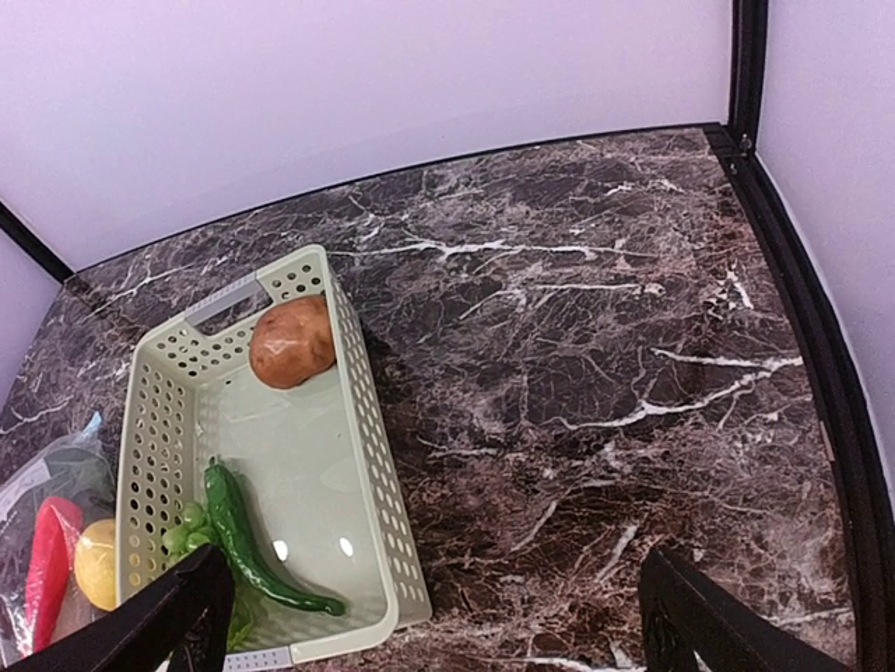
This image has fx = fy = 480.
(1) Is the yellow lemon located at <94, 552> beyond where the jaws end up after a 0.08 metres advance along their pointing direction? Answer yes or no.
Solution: Yes
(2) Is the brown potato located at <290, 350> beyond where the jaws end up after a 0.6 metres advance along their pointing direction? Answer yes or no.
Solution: No
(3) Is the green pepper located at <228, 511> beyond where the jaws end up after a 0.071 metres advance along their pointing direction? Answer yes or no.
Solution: Yes
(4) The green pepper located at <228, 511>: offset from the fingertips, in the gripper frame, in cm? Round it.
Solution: 16 centimetres left / 17 centimetres down / 17 centimetres forward
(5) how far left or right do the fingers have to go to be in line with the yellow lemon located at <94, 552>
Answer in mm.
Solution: 265 millimetres left
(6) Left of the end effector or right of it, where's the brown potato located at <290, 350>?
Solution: Left
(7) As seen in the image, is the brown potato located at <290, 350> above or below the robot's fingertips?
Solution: Above
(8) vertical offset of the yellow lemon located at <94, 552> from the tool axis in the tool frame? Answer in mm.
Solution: 185 millimetres down
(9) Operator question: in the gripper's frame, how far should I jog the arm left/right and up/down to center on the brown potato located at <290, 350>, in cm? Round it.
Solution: 11 centimetres left / 8 centimetres down
